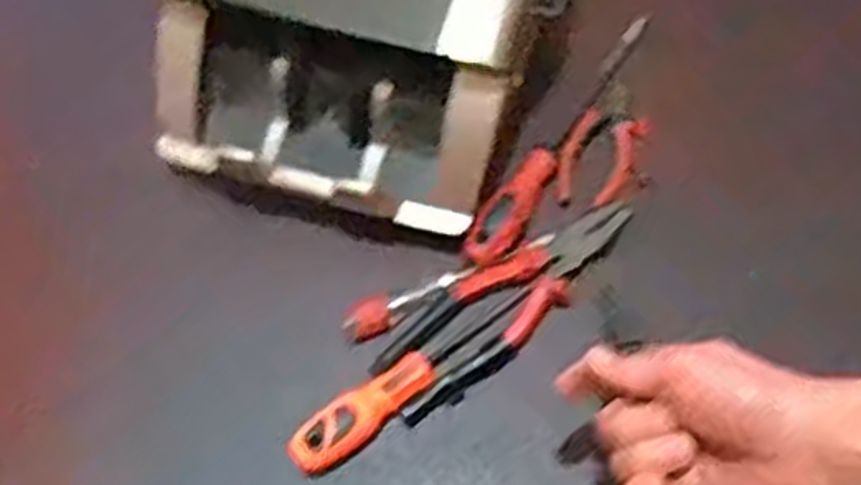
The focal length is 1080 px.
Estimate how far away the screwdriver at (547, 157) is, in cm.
78.2
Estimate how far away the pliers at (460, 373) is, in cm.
74.9
